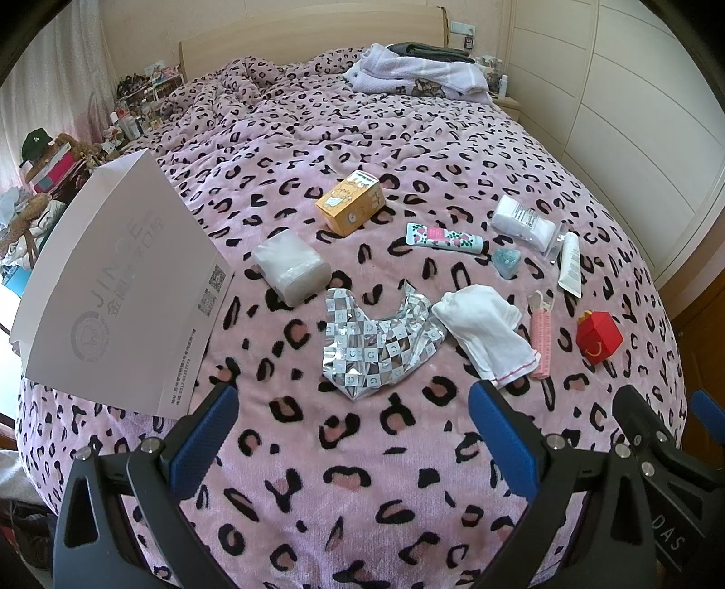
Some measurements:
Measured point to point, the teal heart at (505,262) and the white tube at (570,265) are 11.4 centimetres apart.
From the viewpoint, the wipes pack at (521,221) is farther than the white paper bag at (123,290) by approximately 16.1 centimetres.
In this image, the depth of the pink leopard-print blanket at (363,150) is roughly 48.7 centimetres.
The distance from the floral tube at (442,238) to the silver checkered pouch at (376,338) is 17.0 centimetres.
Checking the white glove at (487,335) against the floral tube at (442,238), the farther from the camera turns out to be the floral tube.
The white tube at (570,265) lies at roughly 30.4 centimetres from the camera.
